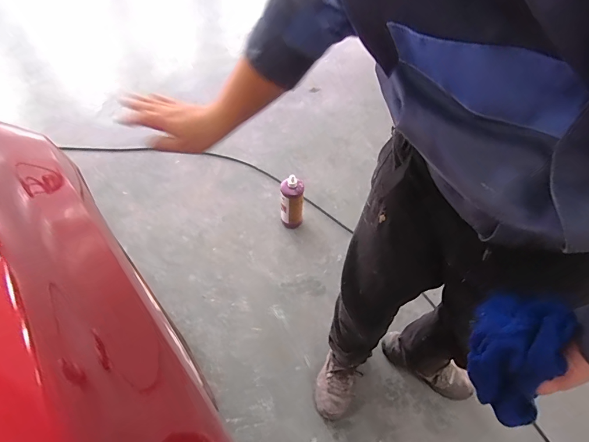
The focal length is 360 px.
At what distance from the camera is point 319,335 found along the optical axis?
1134mm

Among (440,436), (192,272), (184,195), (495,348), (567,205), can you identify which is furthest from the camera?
(184,195)

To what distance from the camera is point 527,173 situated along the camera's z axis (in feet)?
0.829

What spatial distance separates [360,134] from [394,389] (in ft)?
3.625

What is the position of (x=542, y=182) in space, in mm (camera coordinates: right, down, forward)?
(174, -27, 250)

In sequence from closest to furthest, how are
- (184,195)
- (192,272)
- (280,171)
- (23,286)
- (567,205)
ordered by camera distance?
(567,205) → (23,286) → (192,272) → (184,195) → (280,171)

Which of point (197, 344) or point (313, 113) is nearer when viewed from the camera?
point (197, 344)

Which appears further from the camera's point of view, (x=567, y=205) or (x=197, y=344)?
(x=197, y=344)

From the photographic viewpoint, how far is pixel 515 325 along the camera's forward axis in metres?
0.424

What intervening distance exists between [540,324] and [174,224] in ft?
4.013

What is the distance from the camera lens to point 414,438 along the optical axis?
0.991 m

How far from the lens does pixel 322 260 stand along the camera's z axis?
1.276 m

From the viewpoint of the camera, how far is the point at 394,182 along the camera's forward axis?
1.669ft

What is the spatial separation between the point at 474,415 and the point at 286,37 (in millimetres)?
1093

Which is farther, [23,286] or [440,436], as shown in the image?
[440,436]

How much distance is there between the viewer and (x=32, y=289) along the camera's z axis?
2.990 ft

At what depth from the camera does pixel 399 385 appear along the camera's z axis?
41.32 inches

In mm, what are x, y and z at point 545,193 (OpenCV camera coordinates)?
(175, -19, 250)

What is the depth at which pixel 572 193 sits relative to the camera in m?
0.243

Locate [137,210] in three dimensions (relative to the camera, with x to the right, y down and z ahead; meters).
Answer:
(-0.628, -0.041, 1.428)

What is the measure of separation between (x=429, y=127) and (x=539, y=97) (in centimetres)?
7.1

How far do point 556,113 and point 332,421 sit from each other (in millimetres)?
981

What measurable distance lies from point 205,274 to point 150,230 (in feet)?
0.998
